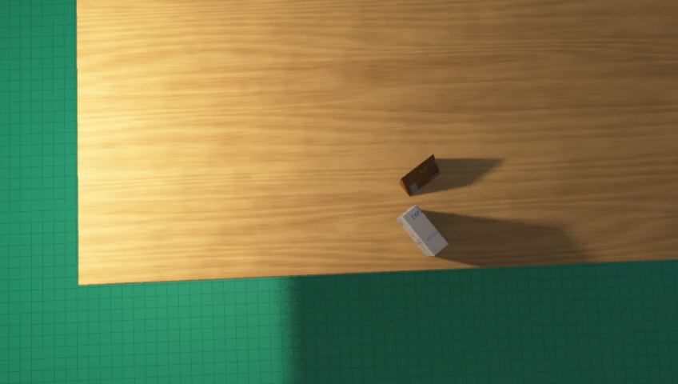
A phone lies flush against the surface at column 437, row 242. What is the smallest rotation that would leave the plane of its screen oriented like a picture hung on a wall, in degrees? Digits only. 90
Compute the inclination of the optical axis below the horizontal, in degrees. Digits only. 85
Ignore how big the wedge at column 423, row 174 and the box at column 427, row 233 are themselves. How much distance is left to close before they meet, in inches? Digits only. 0.8
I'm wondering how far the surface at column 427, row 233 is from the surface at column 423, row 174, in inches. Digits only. 4.7
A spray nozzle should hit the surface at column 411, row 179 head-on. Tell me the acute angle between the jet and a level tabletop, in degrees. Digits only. 30
